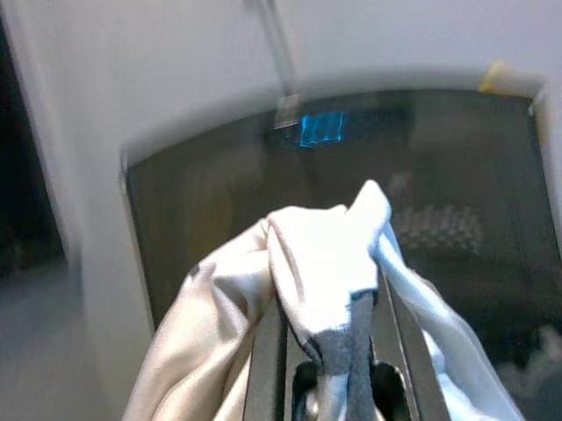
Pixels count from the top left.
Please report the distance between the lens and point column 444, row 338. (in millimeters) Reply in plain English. The camera is 97 mm from point column 444, row 338.
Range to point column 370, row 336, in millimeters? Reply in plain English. It's about 73 mm away.
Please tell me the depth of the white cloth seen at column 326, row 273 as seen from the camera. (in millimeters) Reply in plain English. Roughly 80 mm.
